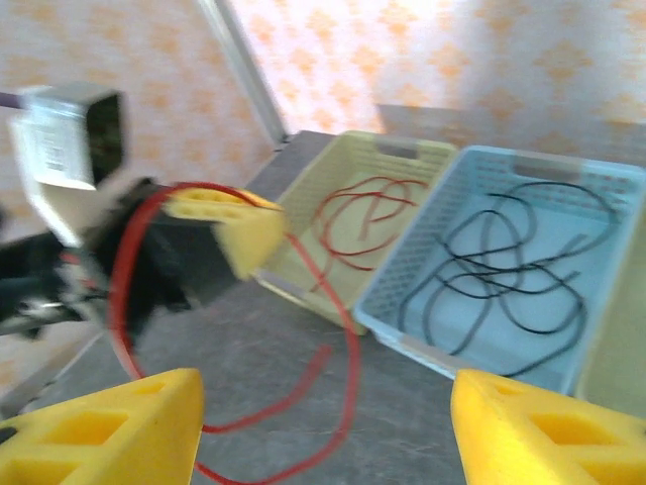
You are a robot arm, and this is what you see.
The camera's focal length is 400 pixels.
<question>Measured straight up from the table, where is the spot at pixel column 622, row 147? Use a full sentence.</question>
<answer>Measured up from the table, the spot at pixel column 622, row 147 is at 1.7 inches.</answer>
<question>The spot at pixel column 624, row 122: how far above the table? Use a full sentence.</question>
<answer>Relative to the table, the height of the spot at pixel column 624, row 122 is 3.2 inches.</answer>
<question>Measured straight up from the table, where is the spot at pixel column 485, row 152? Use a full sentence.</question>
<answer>Measured up from the table, the spot at pixel column 485, row 152 is at 3.1 inches.</answer>
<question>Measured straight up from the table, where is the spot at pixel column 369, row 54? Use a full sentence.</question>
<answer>Relative to the table, the height of the spot at pixel column 369, row 54 is 6.6 inches.</answer>
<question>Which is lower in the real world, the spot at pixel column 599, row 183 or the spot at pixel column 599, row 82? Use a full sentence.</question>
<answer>Of the spot at pixel column 599, row 183 and the spot at pixel column 599, row 82, the spot at pixel column 599, row 183 is lower.</answer>
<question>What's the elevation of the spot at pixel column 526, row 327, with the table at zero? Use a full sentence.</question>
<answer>The spot at pixel column 526, row 327 is 0.0 inches above the table.</answer>
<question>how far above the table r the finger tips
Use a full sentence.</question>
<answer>To bring its tips level with the table, the hand must descend 13.8 inches.</answer>
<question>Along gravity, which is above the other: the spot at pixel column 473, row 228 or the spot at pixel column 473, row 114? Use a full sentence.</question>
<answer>The one that's higher is the spot at pixel column 473, row 114.</answer>
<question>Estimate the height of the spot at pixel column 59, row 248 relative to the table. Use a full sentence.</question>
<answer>Relative to the table, the height of the spot at pixel column 59, row 248 is 13.1 inches.</answer>
